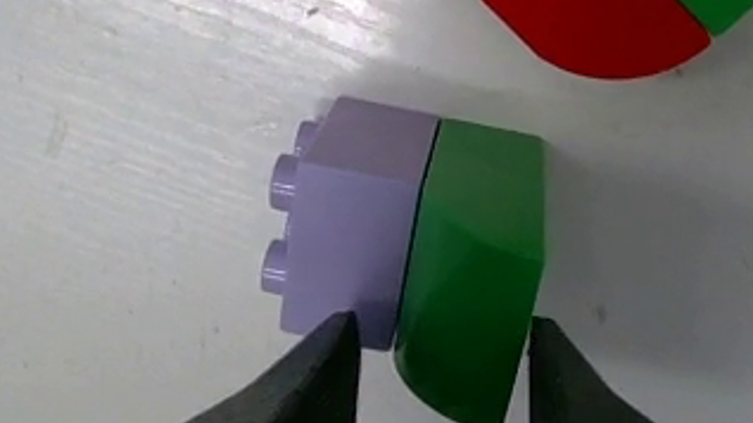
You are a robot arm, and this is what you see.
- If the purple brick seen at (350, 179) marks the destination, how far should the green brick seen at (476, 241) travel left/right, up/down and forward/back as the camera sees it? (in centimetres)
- left: 1.9 cm, up: 0.9 cm, forward: 1.0 cm
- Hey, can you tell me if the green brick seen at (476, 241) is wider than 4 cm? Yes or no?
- no
